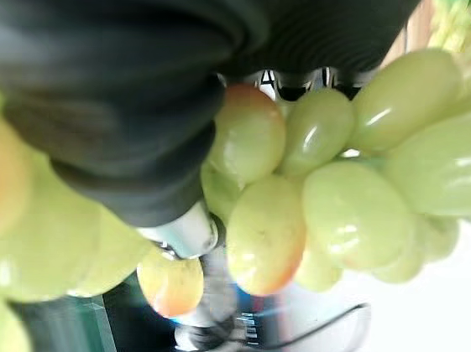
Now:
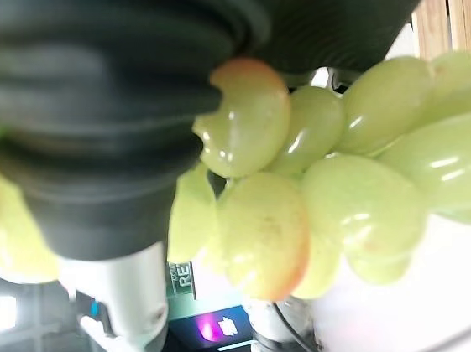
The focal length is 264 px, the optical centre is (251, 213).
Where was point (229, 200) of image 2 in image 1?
moved
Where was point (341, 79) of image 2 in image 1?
on the gripper
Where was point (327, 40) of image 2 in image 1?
on the gripper
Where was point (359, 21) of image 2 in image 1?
on the gripper
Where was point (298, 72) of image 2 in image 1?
on the gripper
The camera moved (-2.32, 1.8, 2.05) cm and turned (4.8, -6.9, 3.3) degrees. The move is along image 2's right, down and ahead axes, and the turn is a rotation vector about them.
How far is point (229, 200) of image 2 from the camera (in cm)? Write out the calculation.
Same point in image 1: it moved, so can't triangulate
Depth by eye ≈ 8.5 cm
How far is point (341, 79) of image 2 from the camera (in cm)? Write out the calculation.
Same point in image 1: it moves with the camera, so can't triangulate
Depth by eye ≈ 8.7 cm
